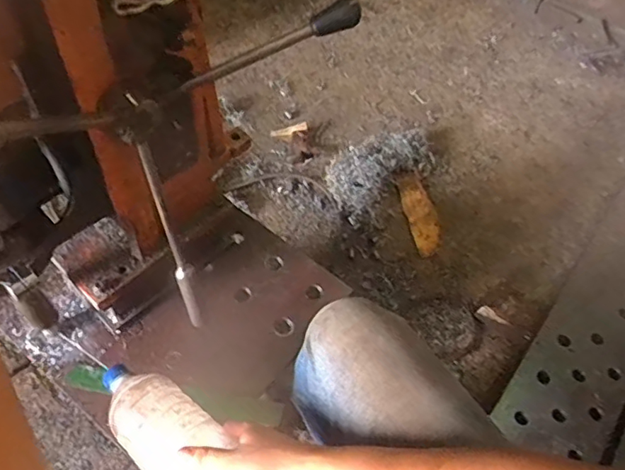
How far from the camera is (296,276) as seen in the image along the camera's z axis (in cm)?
85.0

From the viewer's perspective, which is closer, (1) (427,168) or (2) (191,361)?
(2) (191,361)

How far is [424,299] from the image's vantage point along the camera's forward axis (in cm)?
128.7

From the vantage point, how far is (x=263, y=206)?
4.651 ft

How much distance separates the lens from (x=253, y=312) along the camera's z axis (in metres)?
0.807

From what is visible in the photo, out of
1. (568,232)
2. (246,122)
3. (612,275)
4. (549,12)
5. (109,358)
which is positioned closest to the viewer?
(109,358)

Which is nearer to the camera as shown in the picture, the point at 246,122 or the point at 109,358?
the point at 109,358

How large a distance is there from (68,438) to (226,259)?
553 millimetres

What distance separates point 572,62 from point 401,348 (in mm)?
1644

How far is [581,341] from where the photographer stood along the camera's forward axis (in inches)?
44.43

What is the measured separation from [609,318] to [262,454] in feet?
3.104

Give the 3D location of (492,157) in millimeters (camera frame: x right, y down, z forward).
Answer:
(531, -227, 1589)

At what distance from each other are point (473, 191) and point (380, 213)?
310 mm

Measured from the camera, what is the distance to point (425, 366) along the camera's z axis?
0.591 meters

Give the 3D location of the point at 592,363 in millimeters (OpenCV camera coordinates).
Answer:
(581, 266, 1113)

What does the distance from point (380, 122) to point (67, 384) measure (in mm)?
1201

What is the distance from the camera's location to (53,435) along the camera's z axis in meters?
1.062

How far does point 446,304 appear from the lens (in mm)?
1288

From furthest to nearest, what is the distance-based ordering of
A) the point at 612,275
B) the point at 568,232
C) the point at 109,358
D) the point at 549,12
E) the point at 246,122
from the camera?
1. the point at 549,12
2. the point at 246,122
3. the point at 568,232
4. the point at 612,275
5. the point at 109,358

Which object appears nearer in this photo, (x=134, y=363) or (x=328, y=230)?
(x=134, y=363)

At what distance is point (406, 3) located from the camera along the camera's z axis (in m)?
2.040

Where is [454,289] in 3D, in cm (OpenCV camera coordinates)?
(34.7, 13.3, 131.0)

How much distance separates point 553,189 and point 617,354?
54.3cm
